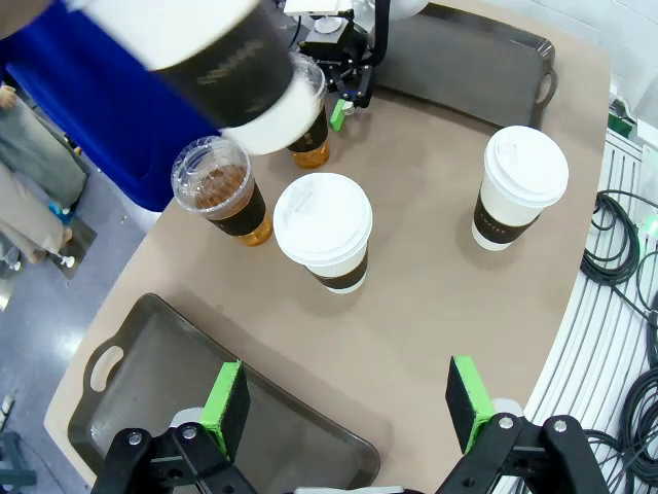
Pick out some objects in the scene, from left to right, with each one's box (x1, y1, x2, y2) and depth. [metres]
- brown serving tray: [68, 294, 380, 494], 0.469 m
- clear plastic cup: [172, 136, 272, 246], 0.371 m
- clear plastic cup: [288, 52, 330, 169], 0.503 m
- brown serving tray: [375, 3, 557, 129], 0.563 m

